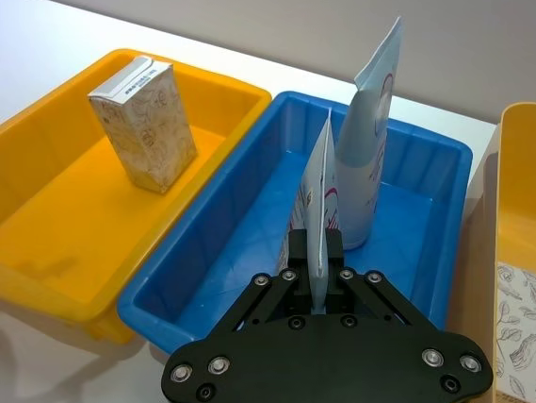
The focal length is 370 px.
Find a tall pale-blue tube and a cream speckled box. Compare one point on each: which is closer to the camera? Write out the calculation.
Tall pale-blue tube: pixel (369, 150), depth ≈ 21.7 cm
Cream speckled box: pixel (143, 123), depth ≈ 28.3 cm
Comparison: 21.7 < 28.3
Closer to the camera: tall pale-blue tube
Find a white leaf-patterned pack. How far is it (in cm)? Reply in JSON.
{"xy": [529, 336], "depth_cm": 24.5}
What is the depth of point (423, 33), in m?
0.421
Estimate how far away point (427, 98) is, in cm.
47.9
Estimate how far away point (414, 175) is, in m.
0.349
